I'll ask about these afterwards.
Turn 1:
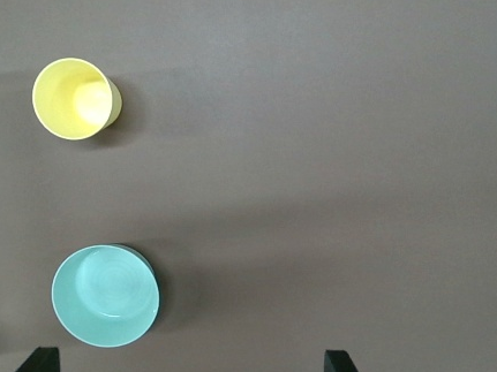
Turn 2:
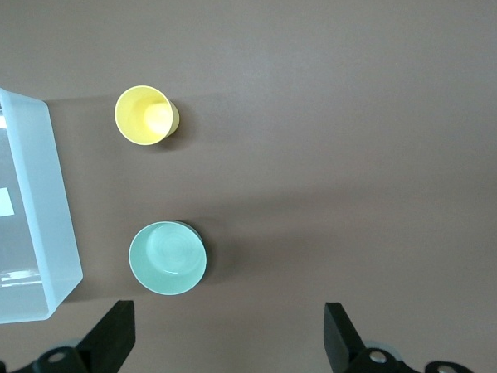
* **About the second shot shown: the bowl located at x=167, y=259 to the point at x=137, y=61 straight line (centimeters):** 31.7
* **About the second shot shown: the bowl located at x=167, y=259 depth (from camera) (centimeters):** 53.8
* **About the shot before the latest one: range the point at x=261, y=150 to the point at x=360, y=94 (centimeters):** 12.6
